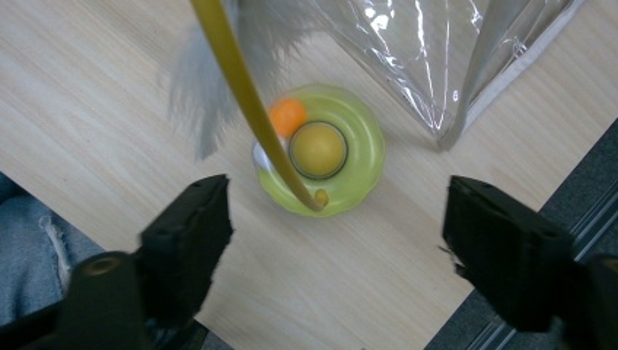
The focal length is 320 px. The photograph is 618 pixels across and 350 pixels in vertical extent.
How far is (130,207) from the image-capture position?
248mm

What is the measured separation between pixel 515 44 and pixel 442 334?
96.9 centimetres

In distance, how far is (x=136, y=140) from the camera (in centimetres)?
24.5

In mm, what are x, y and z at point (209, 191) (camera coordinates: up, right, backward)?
(-5, -26, -85)

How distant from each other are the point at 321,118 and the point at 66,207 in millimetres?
212

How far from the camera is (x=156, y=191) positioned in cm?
24.8

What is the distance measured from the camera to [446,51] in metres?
0.26

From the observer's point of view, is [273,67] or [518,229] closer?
[518,229]

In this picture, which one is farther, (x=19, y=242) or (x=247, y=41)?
(x=19, y=242)

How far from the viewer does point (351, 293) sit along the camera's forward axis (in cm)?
26.3

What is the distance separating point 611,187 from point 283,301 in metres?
1.20

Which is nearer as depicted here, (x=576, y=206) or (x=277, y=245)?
(x=277, y=245)

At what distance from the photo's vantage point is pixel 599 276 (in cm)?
5.7

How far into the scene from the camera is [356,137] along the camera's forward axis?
19.0cm

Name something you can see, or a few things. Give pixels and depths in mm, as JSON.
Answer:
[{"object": "green round toy", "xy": [325, 149], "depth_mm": 184}]

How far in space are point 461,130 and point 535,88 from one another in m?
0.08

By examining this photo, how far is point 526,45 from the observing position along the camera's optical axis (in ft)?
0.83

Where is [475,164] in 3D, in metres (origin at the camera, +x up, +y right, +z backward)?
(0.009, 0.141, -0.266)
